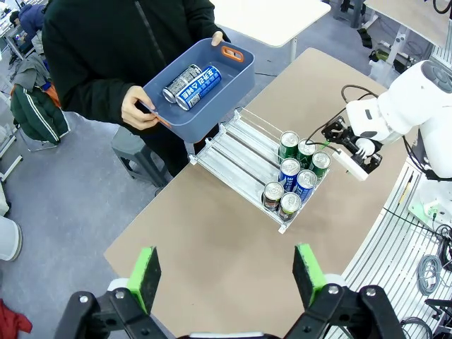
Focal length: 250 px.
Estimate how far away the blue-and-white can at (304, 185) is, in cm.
63.9
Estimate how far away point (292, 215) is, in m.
0.69
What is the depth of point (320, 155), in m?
0.65
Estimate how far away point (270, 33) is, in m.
1.10
